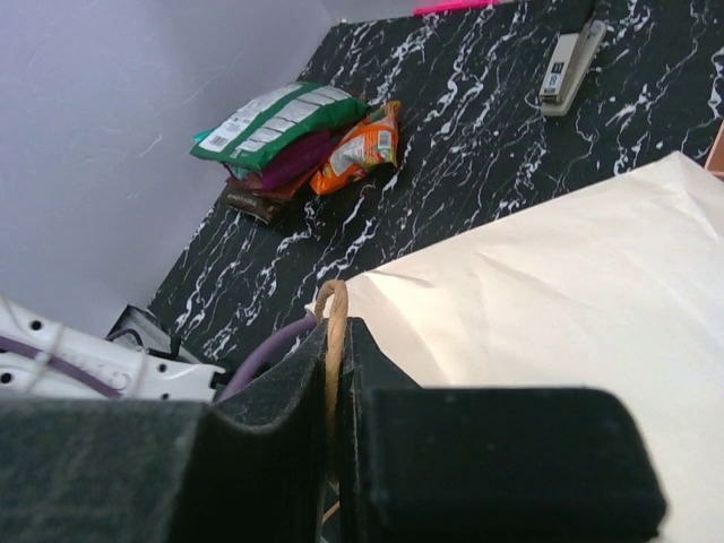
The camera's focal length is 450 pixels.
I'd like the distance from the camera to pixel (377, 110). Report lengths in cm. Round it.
68 cm
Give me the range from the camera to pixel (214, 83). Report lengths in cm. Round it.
83 cm
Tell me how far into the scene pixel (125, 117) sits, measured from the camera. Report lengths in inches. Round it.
29 in
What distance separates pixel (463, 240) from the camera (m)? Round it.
0.53 m
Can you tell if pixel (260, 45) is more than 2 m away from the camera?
no
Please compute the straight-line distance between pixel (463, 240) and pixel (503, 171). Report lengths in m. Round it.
0.10 m
